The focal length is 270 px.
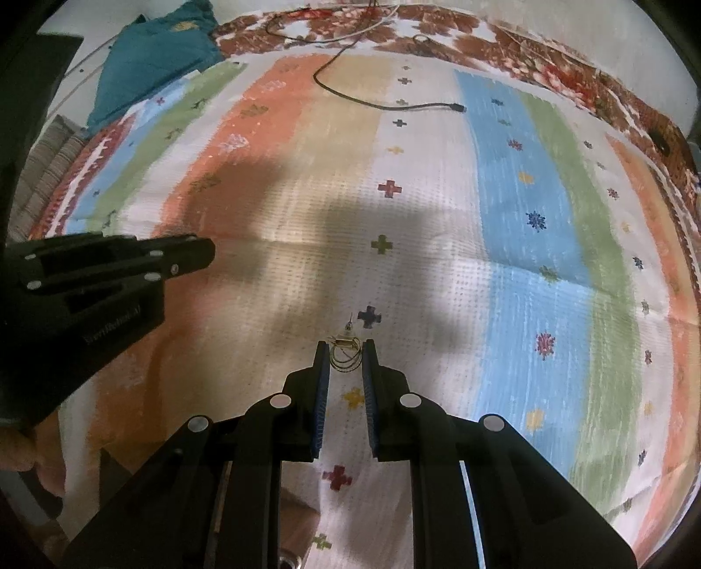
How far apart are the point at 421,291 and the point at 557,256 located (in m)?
0.141

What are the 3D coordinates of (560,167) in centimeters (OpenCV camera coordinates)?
(26.7, -15.1, 23.8)

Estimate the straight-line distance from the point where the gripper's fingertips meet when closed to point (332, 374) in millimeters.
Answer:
50

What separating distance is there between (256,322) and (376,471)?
13.4cm

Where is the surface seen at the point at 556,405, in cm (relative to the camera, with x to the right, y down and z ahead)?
(16.0, 9.3, 14.7)

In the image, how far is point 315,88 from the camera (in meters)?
0.301

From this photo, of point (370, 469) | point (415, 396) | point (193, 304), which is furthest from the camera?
point (193, 304)

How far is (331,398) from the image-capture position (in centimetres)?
16.6

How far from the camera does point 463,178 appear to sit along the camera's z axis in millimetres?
226

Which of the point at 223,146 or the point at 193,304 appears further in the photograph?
the point at 223,146

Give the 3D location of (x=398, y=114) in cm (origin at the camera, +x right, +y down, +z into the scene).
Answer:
(5.8, -20.6, 27.1)

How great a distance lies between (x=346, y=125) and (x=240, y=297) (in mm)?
217

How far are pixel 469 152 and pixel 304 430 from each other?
0.289 meters

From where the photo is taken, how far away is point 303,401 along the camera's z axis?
8.1 cm

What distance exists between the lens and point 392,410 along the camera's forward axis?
0.078 metres

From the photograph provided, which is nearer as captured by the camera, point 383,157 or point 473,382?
point 473,382

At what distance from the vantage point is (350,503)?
0.445 feet

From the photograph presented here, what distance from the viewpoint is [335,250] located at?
20.6 cm

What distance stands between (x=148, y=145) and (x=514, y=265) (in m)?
0.513

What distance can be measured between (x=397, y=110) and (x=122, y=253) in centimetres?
31.4

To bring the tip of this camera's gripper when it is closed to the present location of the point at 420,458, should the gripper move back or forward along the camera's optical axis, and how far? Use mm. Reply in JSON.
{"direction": "back", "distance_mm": 73}

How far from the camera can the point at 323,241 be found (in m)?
0.209

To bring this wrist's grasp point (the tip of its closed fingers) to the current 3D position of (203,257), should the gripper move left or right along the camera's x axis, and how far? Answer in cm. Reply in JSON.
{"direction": "left", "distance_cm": 8.4}

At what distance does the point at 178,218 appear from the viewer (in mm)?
227

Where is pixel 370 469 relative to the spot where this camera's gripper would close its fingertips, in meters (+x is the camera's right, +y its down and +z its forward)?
(0.012, 0.082, 0.016)

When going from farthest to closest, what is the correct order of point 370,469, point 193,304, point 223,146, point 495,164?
point 223,146 → point 495,164 → point 193,304 → point 370,469

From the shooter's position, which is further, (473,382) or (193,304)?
(193,304)
